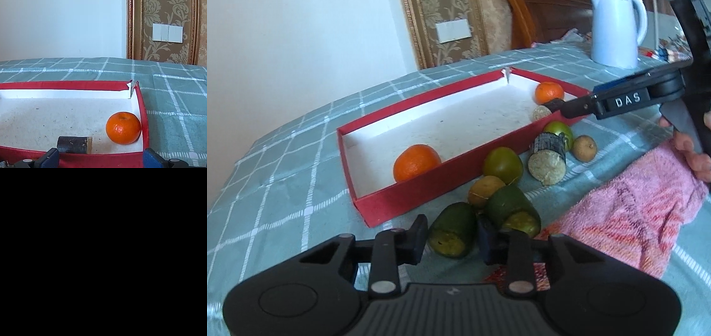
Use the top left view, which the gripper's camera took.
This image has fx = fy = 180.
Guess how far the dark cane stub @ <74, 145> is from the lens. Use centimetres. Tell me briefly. 16.9 cm from the camera.
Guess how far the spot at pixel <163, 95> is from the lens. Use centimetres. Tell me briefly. 36.3 cm from the camera.
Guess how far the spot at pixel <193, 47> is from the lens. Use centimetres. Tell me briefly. 88.9 cm from the camera.
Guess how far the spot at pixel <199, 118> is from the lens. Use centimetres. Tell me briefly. 27.4 cm from the camera.
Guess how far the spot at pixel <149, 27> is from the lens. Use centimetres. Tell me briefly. 82.9 cm from the camera.
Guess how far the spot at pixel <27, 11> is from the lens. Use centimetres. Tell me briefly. 81.6 cm from the camera.
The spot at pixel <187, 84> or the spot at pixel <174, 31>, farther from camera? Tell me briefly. The spot at pixel <174, 31> is further.
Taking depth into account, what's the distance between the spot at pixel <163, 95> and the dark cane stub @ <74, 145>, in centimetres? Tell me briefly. I'd say 25.2 cm.
